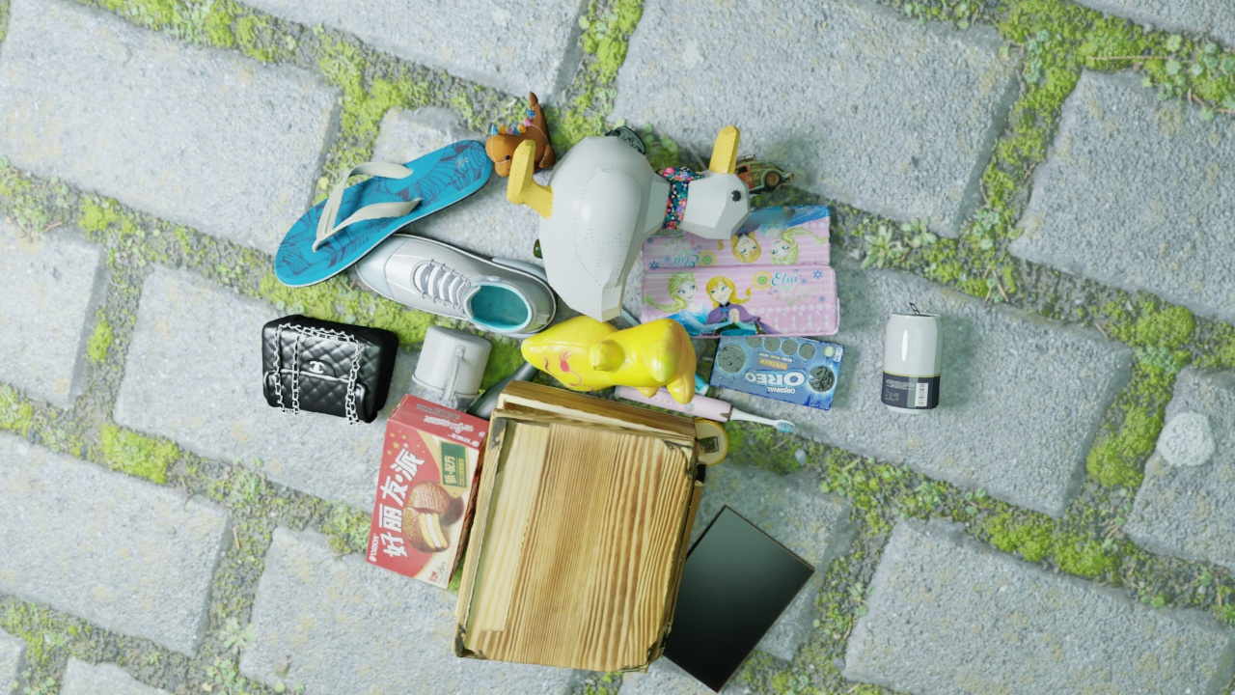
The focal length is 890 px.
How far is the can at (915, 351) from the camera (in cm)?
104.2
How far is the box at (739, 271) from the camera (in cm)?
104.8
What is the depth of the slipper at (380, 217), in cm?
105.0
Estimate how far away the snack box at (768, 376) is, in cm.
107.5
